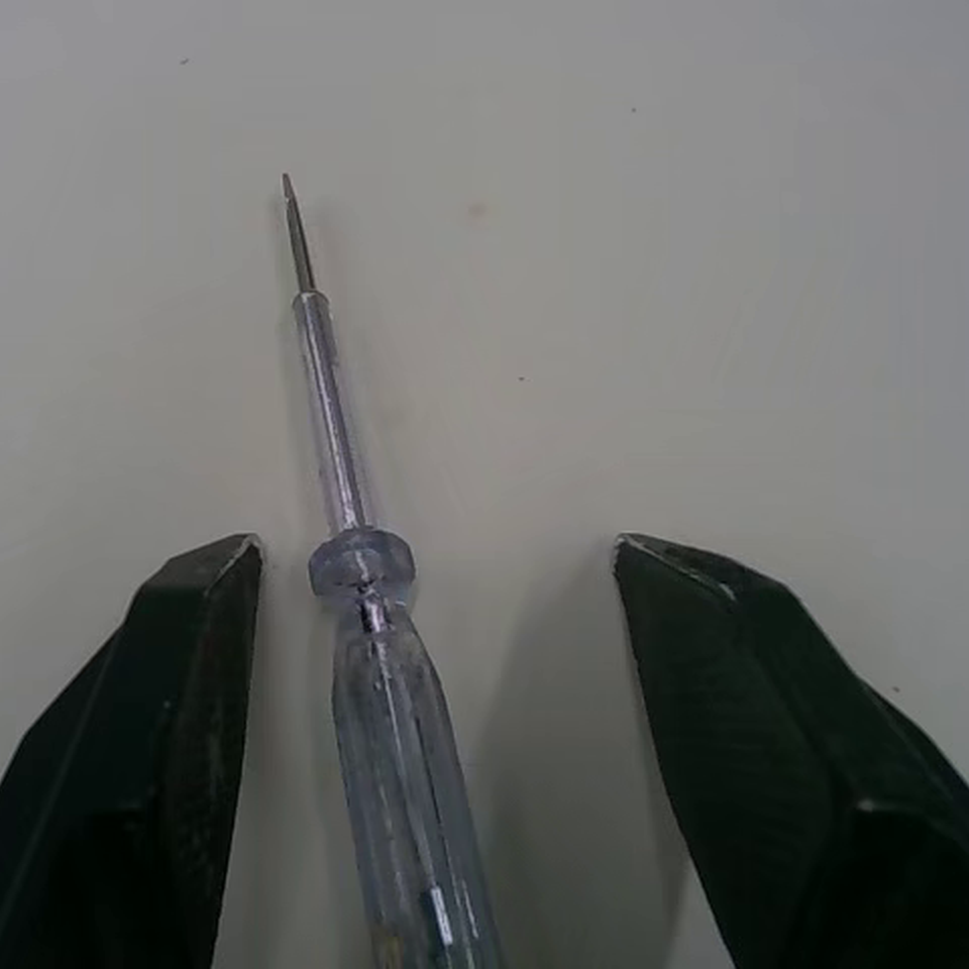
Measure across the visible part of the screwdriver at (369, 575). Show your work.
Physical size ≈ 1.3 cm
Opposite edges: (313, 588), (414, 566)
Size in pixels = sqrt((414 - 313)^2 + (588 - 566)^2) = 103 px
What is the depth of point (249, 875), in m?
0.088
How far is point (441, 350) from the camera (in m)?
0.116
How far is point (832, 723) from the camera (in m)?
0.063
